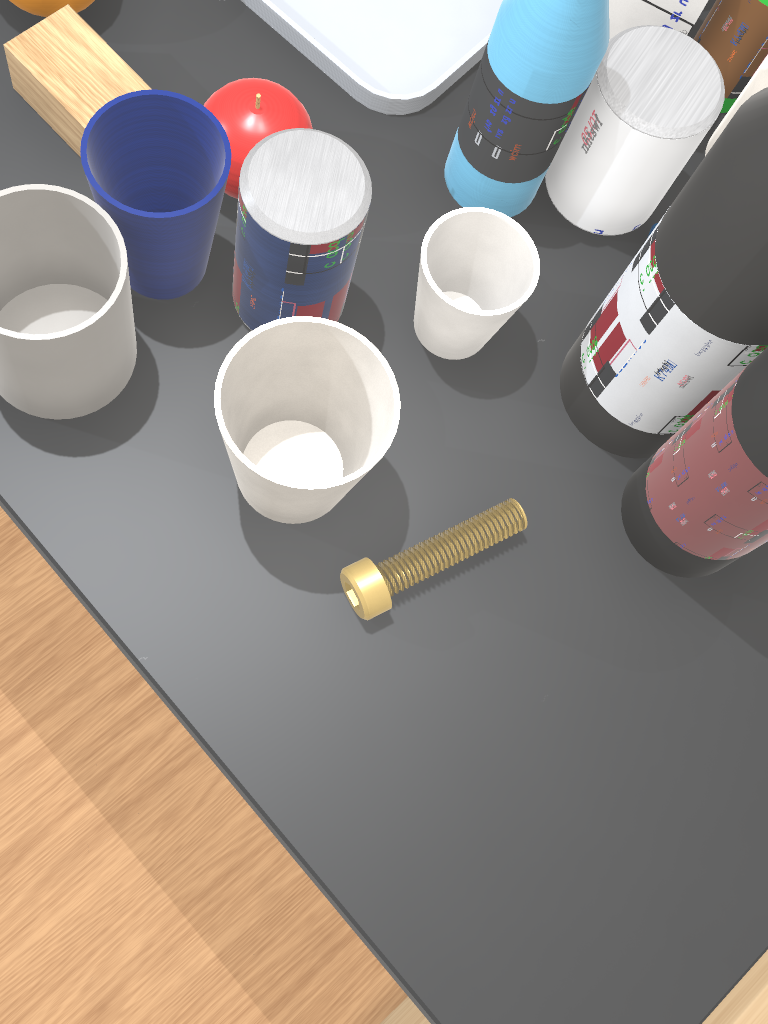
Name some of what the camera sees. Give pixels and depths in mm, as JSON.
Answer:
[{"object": "can", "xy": [298, 226], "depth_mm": 571}]

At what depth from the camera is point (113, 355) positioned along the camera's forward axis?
24.13 inches

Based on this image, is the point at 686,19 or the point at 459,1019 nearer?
the point at 459,1019

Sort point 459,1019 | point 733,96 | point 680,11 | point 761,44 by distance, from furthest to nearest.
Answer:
point 733,96
point 761,44
point 680,11
point 459,1019

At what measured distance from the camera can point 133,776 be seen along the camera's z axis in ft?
4.91

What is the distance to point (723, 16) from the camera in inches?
28.45

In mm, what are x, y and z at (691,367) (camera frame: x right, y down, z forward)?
(152, -71, 581)

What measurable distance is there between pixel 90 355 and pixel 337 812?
266 mm

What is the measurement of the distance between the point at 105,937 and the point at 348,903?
95.4 cm

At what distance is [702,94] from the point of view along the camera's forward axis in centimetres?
64.8

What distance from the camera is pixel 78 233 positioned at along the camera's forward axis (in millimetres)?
615

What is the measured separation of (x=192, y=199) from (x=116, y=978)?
108.3 centimetres

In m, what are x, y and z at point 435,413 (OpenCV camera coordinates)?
(0.030, -0.058, 0.687)

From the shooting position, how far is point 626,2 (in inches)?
26.80

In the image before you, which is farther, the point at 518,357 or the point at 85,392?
the point at 518,357

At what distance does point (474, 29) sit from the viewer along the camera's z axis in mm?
770

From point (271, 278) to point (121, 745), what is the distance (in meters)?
1.03

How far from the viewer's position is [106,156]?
61.6 cm
